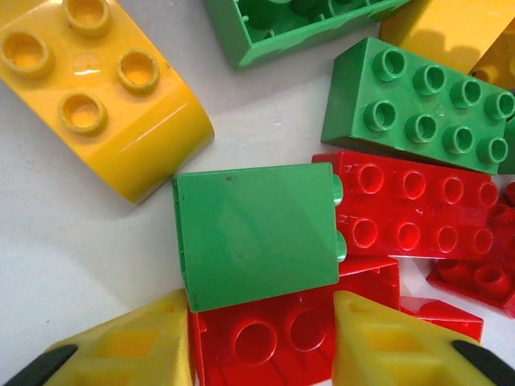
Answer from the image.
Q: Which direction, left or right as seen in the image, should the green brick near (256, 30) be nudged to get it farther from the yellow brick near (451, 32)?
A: left
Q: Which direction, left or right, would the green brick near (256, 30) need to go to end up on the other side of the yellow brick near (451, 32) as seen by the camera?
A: right
